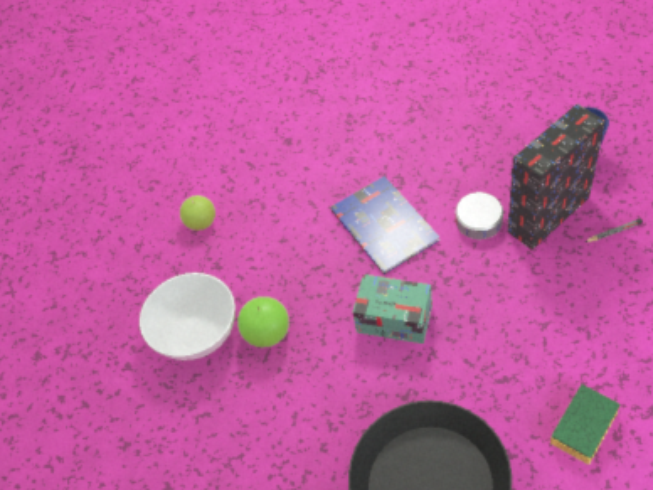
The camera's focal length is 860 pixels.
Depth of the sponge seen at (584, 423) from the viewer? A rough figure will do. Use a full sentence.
The camera sees the sponge seen at (584, 423) at a depth of 1.3 meters.
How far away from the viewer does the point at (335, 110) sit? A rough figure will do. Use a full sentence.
Seen from the camera, the point at (335, 110) lies at a depth of 1.7 meters.
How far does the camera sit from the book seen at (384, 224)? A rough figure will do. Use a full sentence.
The camera's distance to the book seen at (384, 224) comes out to 1.6 meters.
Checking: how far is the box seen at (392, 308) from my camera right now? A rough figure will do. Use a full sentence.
The camera sees the box seen at (392, 308) at a depth of 1.4 meters.
